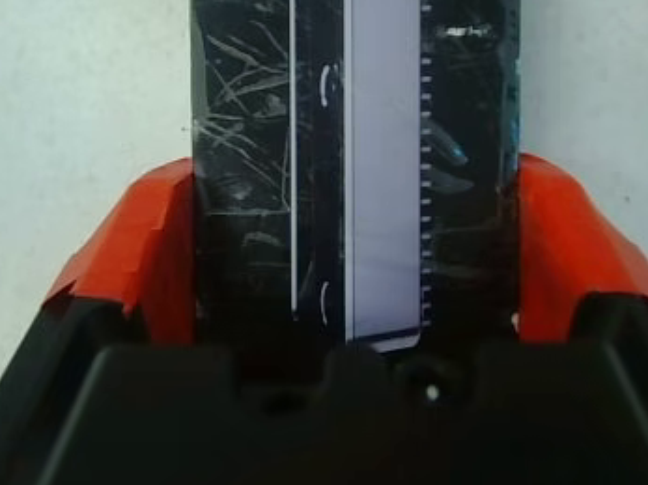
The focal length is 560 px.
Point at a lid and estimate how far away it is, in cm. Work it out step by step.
Position in the image: (380, 69)
Endpoints: (193, 52), (518, 52)
Apparent size = 518 - 193 = 325 px
Actual size ≈ 6.1 cm
Depth = focal length * actual size / apparent size = 560 * 6.1 / 325 = 10.5 cm
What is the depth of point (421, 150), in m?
0.103
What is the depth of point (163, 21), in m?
0.151
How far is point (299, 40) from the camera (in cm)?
10.2
